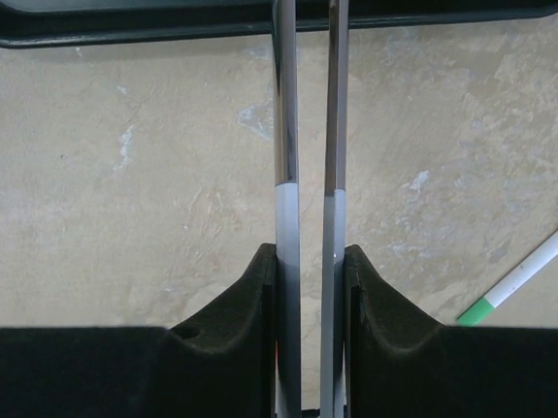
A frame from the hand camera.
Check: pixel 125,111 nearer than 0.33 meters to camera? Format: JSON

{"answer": true}

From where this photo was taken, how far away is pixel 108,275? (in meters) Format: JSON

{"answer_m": 0.284}

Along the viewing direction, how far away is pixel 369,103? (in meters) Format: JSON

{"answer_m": 0.255}

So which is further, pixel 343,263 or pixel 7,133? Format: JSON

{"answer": "pixel 7,133"}

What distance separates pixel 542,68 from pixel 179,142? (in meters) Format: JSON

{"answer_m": 0.236}

